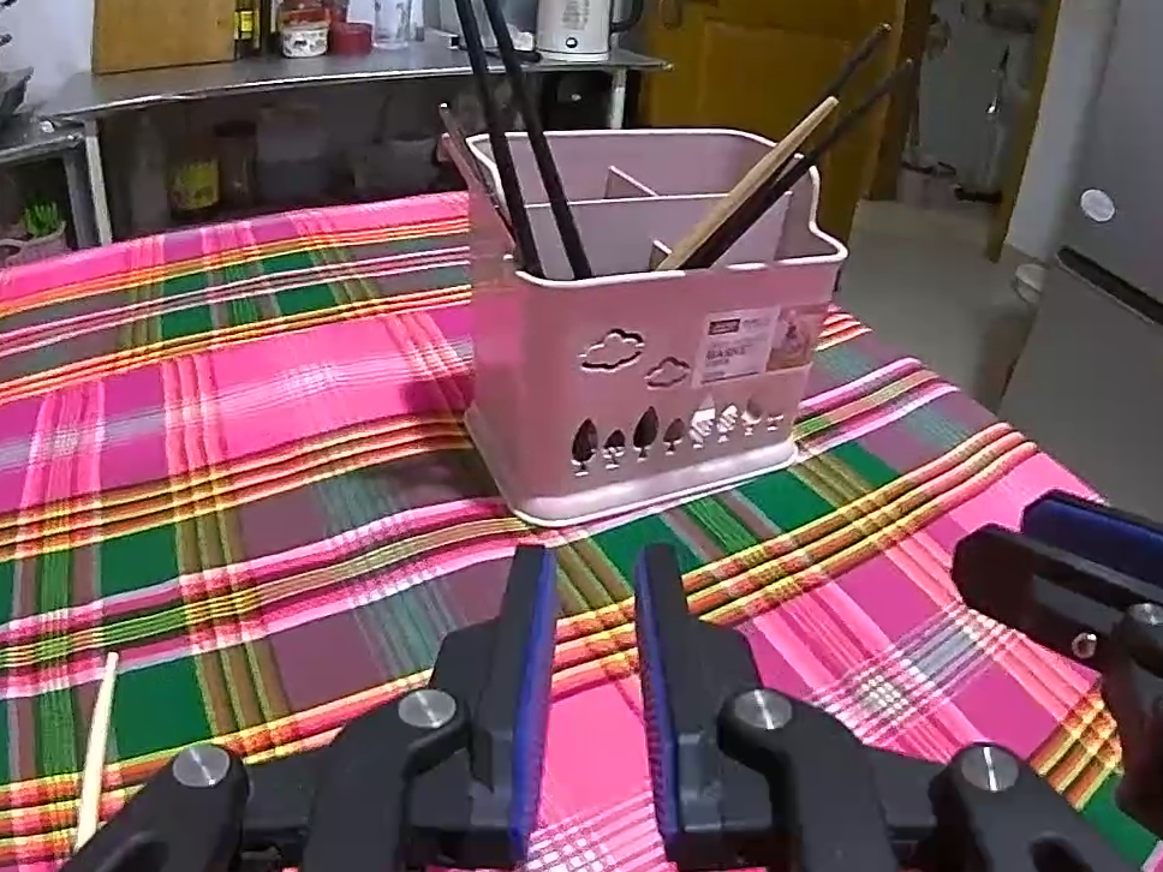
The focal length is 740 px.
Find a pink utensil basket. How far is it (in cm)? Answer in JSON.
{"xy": [626, 389], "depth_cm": 29.0}
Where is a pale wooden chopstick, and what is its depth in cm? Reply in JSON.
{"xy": [793, 141], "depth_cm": 23.7}
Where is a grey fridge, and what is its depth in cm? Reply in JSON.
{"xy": [1153, 411], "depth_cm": 90.2}
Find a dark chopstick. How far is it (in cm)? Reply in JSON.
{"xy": [560, 216], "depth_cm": 26.9}
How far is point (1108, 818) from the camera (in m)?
0.185
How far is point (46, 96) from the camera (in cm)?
104.3
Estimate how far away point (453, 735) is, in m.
0.074
